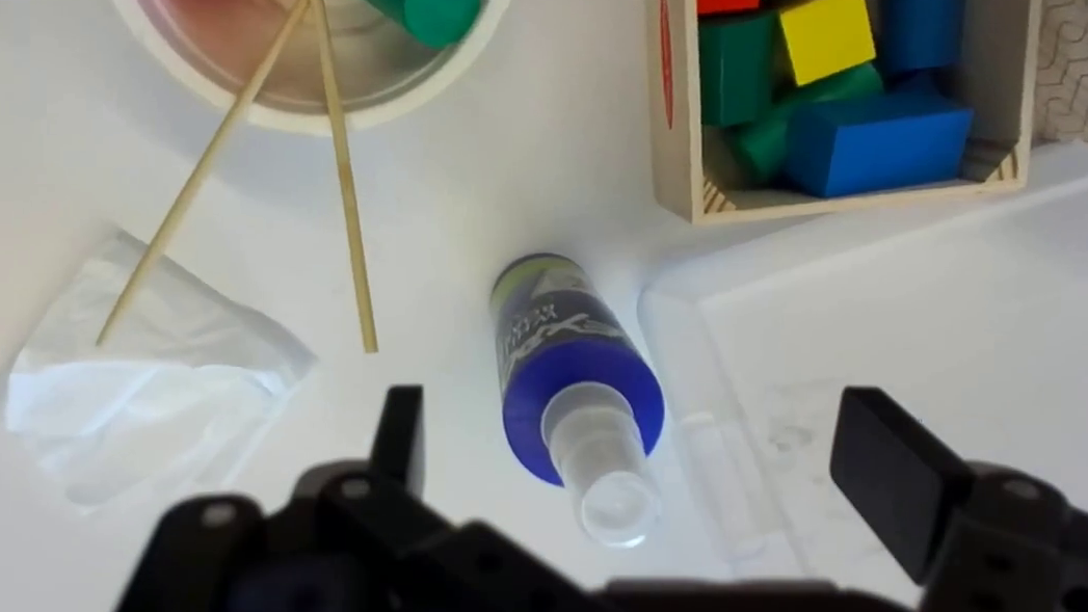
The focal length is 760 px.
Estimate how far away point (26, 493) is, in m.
0.39
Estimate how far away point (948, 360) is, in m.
0.38
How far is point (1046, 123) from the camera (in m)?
0.36
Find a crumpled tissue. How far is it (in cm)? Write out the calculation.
Position in the image: (148, 367)
Opposite edges: (43, 317), (241, 460)
Apparent size = sqrt((241 - 43)^2 + (460 - 317)^2) = 244 px
Physical size: about 11.2 cm
Depth = focal length * physical size / apparent size = 760 * 11.2 / 244 = 34.9 cm
